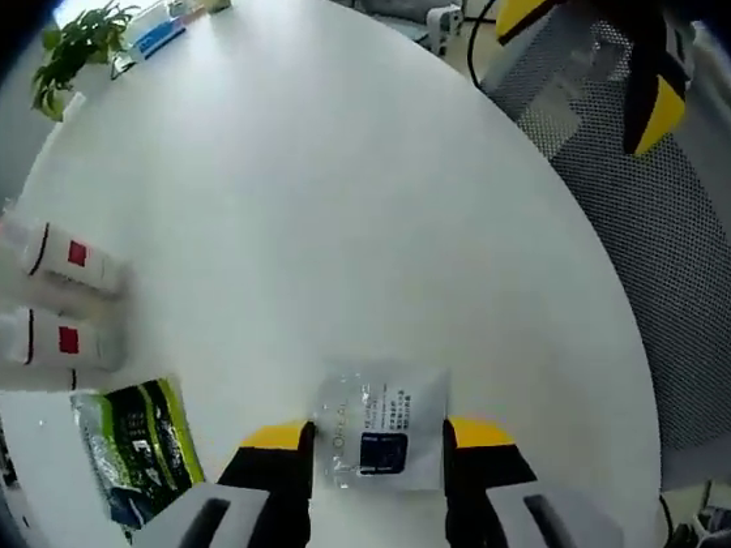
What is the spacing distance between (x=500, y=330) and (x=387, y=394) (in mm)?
63

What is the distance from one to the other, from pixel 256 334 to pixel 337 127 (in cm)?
13.9

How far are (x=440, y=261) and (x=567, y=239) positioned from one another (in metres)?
0.089

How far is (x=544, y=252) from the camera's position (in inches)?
5.32

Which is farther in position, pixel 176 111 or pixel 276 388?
pixel 176 111

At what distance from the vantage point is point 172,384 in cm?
11.7

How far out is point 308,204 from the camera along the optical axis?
0.484 feet

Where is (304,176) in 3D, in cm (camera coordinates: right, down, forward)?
(-3.6, -5.8, 15.4)

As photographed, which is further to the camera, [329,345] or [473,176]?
[473,176]

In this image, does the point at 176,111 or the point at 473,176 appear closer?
the point at 473,176

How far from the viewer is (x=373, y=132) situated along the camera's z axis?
0.540ft

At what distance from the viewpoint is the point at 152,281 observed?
0.138 metres

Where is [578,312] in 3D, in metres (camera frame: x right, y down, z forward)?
(0.123, 0.019, 0.123)

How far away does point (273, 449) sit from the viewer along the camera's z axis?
7.7 cm

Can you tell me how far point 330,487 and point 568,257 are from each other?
182 mm

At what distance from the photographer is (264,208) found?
14.8 centimetres

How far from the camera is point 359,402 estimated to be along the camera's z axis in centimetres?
11.4
